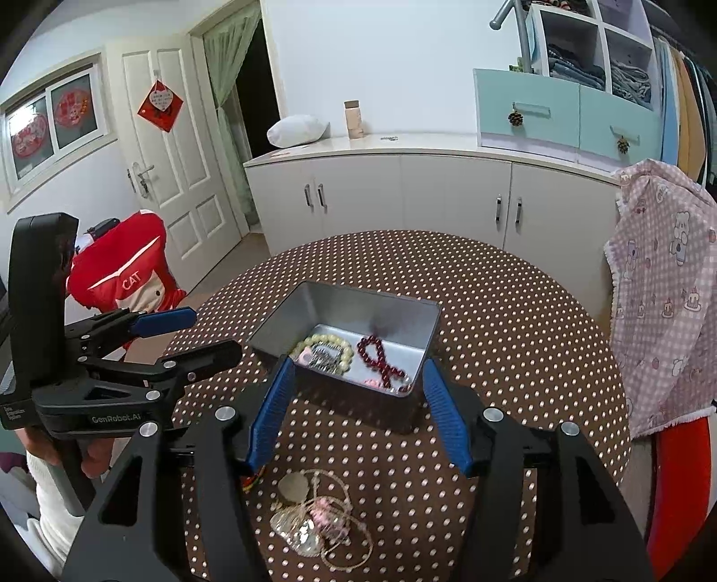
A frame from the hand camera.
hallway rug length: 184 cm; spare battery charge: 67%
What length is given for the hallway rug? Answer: 184 cm
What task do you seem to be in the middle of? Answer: Sorting jewelry into a metal box
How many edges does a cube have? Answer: 12 edges
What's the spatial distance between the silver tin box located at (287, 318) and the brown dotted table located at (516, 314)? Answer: 25.3 centimeters
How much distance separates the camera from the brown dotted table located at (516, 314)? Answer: 28.4 centimeters
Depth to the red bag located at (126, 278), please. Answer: 70.9 centimeters
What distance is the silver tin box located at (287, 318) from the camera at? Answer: 26.3 centimeters
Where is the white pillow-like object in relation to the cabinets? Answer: The white pillow-like object is on top of the white cabinets.
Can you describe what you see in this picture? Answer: Black gripper arms with blue-padded fingers are over a round table with a brown dotted cloth, where a metal box and some jewelry sit, in a room with white cabinets and a white door.
